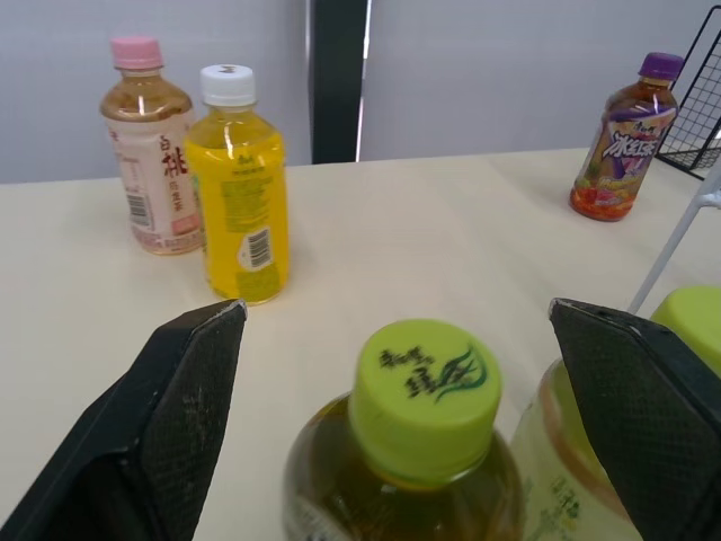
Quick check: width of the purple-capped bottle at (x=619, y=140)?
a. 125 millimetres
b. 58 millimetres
b. 58 millimetres
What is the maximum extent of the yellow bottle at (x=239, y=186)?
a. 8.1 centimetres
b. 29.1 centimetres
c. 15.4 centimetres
c. 15.4 centimetres
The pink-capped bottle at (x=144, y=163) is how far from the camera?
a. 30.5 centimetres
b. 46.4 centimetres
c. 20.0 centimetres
a. 30.5 centimetres
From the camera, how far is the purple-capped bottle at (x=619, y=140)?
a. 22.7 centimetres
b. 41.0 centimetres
b. 41.0 centimetres
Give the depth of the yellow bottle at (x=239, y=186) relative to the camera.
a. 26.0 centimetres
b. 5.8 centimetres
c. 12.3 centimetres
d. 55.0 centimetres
a. 26.0 centimetres
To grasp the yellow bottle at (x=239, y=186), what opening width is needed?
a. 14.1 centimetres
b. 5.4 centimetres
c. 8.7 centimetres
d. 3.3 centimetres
b. 5.4 centimetres
